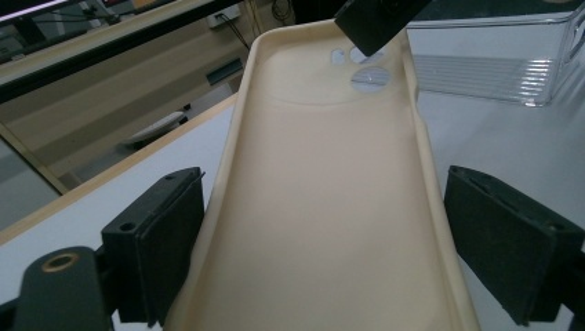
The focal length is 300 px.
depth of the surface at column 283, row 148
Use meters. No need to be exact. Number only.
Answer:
0.12
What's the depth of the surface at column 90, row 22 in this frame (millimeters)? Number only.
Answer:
1429
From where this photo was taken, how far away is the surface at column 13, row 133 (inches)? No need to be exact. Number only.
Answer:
43
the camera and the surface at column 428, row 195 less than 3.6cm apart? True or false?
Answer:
false
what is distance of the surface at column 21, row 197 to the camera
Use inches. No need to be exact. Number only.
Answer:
45
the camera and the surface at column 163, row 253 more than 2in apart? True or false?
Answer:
true
